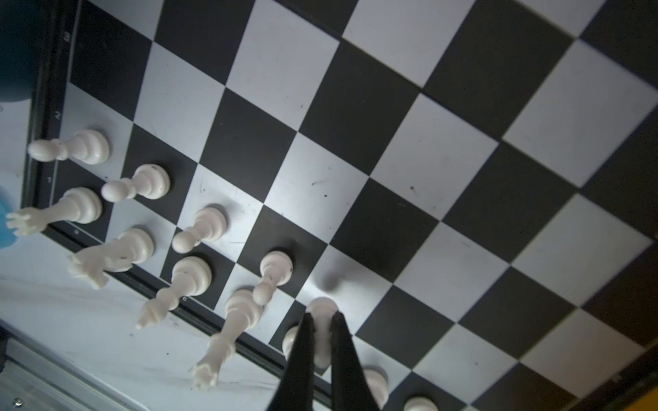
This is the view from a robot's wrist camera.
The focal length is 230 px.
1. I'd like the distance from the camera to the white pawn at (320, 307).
roughly 96 mm
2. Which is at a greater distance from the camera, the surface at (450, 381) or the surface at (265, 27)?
the surface at (450, 381)
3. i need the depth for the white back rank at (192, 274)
roughly 114 mm
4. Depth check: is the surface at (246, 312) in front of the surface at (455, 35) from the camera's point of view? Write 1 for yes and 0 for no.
0
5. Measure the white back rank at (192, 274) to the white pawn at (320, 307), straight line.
roughly 66 mm
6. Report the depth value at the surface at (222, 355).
roughly 96 mm
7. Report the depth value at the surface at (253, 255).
roughly 116 mm
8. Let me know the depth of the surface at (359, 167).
roughly 98 mm
